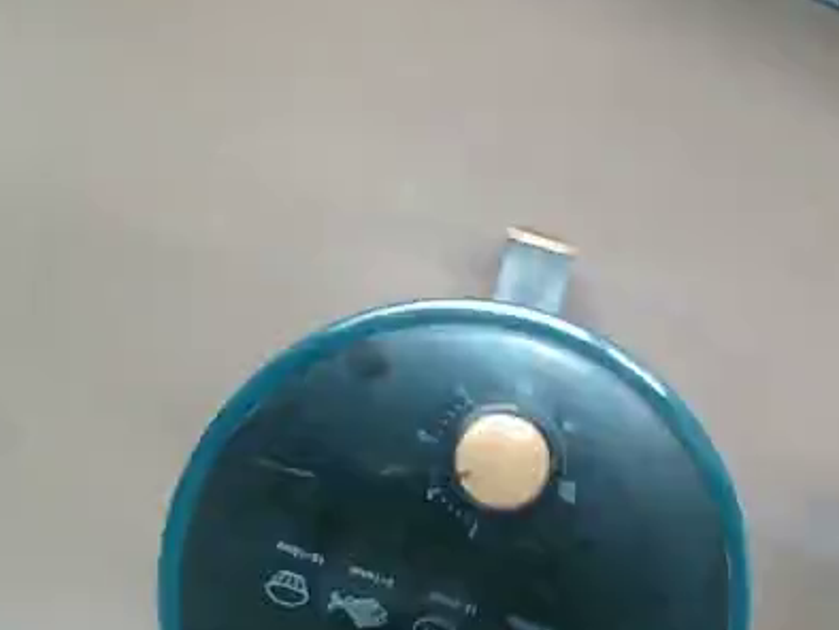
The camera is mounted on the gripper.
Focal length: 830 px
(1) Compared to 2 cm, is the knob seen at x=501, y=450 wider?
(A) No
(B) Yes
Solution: B
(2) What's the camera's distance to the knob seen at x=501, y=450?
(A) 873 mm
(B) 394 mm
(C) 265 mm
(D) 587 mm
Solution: C
